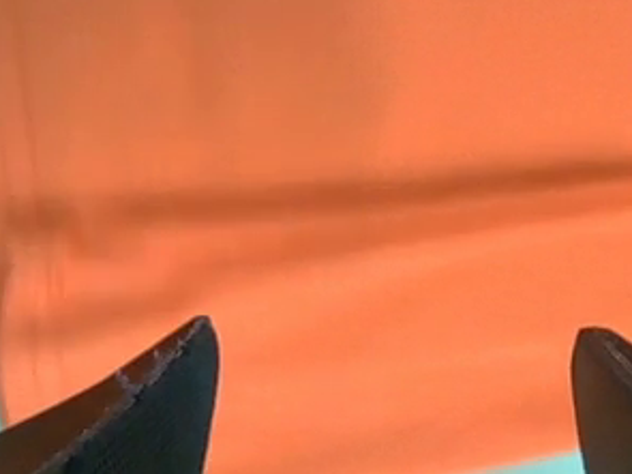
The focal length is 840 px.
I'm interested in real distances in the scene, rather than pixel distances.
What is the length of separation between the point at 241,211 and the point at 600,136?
0.112m

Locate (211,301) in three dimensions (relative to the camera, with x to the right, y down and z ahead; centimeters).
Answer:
(-2.9, 1.8, 24.7)

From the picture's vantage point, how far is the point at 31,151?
21.6 cm

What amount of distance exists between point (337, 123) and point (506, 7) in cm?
5.6

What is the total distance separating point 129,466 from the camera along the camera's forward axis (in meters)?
0.103

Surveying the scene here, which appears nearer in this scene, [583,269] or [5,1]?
[5,1]

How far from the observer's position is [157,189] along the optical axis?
22.8cm

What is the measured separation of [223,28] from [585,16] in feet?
0.336

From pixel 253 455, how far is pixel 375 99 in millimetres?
124

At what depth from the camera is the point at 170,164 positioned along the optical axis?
8.87 inches

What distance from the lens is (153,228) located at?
232mm

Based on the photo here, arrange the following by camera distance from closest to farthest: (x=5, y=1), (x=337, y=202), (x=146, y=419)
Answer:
(x=146, y=419)
(x=5, y=1)
(x=337, y=202)

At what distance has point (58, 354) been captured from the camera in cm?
24.3

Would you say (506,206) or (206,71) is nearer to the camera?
(206,71)

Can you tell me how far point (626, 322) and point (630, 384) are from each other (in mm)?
196

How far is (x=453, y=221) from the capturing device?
0.836 ft

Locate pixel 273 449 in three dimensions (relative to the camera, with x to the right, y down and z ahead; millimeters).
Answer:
(-13, 69, 278)

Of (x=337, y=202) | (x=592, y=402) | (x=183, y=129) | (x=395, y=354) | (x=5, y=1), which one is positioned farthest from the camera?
(x=395, y=354)

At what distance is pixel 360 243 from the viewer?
0.822 ft

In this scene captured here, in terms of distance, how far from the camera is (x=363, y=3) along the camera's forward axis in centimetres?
21.7

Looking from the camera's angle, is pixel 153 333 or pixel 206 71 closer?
pixel 206 71

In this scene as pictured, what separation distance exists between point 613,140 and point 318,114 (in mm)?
96

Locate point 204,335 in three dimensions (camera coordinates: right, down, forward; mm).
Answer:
(-18, 16, 144)
